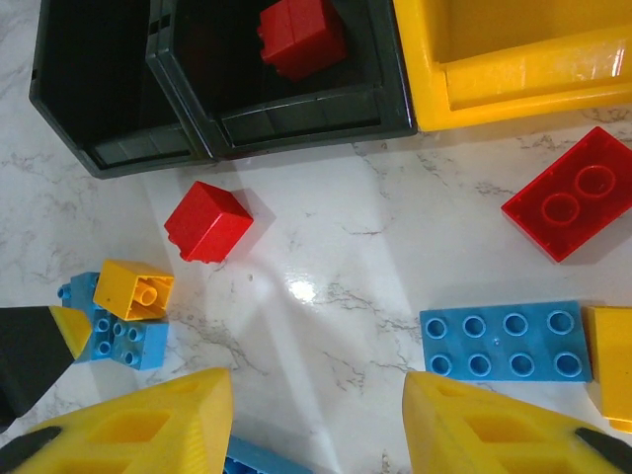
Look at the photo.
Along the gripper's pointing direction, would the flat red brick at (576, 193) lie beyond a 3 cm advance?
Yes.

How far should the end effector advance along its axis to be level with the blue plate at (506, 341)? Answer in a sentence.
For the fingertips to be even with the blue plate at (506, 341), the arm must advance 6.1 cm.

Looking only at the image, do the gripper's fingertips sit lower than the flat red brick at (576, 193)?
Yes.

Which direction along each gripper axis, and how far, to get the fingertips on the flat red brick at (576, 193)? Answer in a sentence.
In the end effector's own frame, reaching the flat red brick at (576, 193) takes a move of 10.4 cm to the right, 2.4 cm up and 8.1 cm forward.

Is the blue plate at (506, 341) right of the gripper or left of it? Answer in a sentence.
Aligning the TCP with the blue plate at (506, 341) requires a shift to the right.

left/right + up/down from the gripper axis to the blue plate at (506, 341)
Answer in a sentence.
The alignment correction needed for the blue plate at (506, 341) in the gripper's own frame is 7.9 cm to the right and 3.4 cm down.

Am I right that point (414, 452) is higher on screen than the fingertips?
No.

